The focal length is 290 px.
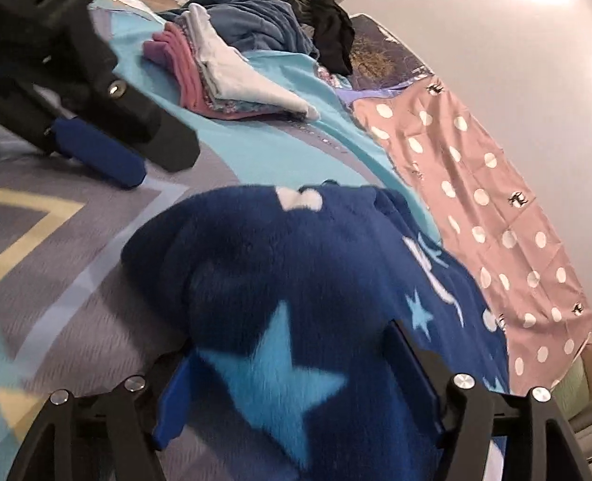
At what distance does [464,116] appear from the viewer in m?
1.037

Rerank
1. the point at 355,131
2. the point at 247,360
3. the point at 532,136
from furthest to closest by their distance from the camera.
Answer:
the point at 532,136 → the point at 355,131 → the point at 247,360

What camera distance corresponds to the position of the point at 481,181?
97.3 cm

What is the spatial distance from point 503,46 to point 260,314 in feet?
5.448

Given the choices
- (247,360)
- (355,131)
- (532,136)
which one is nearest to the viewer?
(247,360)

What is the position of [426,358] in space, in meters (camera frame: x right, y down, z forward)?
(0.042, 0.038, 0.082)

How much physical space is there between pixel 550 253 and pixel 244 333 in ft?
4.434

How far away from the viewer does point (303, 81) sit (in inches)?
29.16

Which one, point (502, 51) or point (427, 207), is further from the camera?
point (502, 51)

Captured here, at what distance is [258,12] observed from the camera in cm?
63.8

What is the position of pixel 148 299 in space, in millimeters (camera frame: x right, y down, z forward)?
(-65, 25, 114)

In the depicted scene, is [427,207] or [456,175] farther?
[456,175]

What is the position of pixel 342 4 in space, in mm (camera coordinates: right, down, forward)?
(273, -1462, 1342)

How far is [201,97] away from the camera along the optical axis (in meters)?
0.353

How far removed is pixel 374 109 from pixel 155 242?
1.081 meters

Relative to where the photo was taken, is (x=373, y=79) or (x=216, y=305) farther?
(x=373, y=79)

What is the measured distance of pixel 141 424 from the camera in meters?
0.055

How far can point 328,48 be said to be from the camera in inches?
37.48

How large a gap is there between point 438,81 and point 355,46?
0.413 m

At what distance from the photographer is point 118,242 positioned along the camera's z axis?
125 mm

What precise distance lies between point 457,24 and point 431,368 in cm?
170.4

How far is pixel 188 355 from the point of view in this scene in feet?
0.300

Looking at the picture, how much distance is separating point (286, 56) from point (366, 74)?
55.1 centimetres
